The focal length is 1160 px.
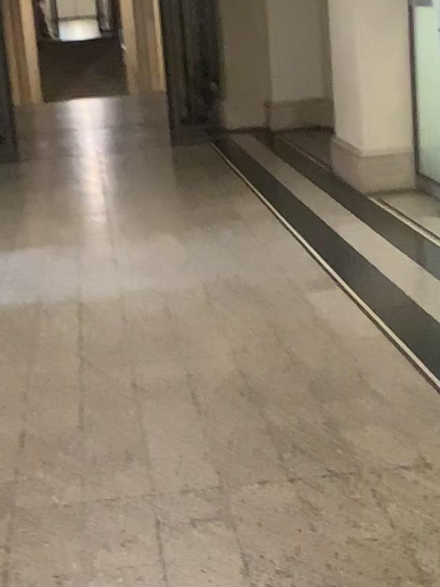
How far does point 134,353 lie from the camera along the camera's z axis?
181 inches

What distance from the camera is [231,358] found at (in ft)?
14.6

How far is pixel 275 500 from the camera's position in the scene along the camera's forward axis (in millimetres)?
3242

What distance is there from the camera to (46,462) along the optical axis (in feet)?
11.9

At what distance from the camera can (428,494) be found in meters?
3.22

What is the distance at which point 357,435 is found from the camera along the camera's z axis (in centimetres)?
366
